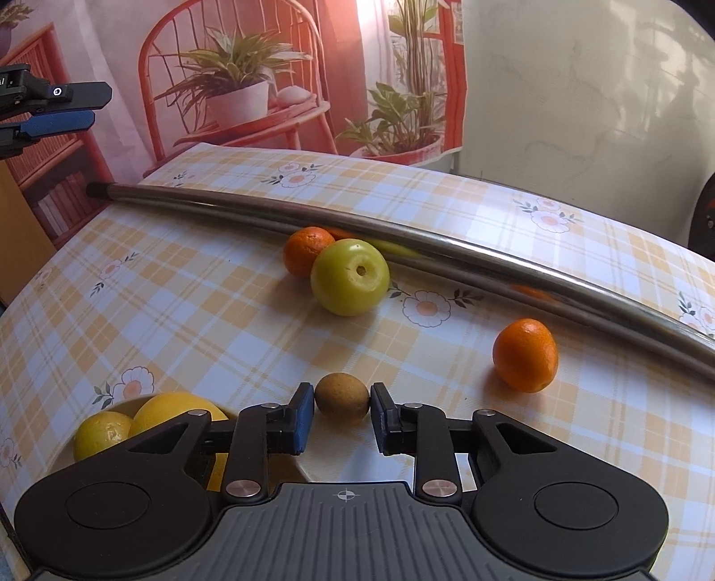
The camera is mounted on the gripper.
Q: What is the depth value of the bowl at (123,405) in cm? Tell me briefly.
A: The depth at the bowl at (123,405) is 15.7 cm.
Q: Could you check if the orange at (304,253) is closer to the camera than 10 cm? Yes or no?
A: No
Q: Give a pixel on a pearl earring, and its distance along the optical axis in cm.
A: This image doesn't seem to have a pearl earring in it.
Q: What is the direct line distance between the surface at (367,404) and the surface at (436,167) in cm? Answer in a sentence.
A: The Euclidean distance from the surface at (367,404) to the surface at (436,167) measures 106.7 cm.
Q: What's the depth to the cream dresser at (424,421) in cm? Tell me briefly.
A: I can't find the cream dresser in this picture.
Q: What's the distance to the surface at (312,44) from the camera position in cm? Answer in a sentence.
A: The camera is separated from the surface at (312,44) by 57.0 cm.
Q: How far is the steel rod at (447,250) from where the picture was taken in cm? Answer in a sentence.
A: From the lens, the steel rod at (447,250) is about 20.7 cm away.
Q: What's farther from the viewpoint: the surface at (145,120) or the brown kiwi at (343,398)? Answer in a sentence.
A: Looking at the surface at (145,120) and the brown kiwi at (343,398), the one further back is the surface at (145,120).
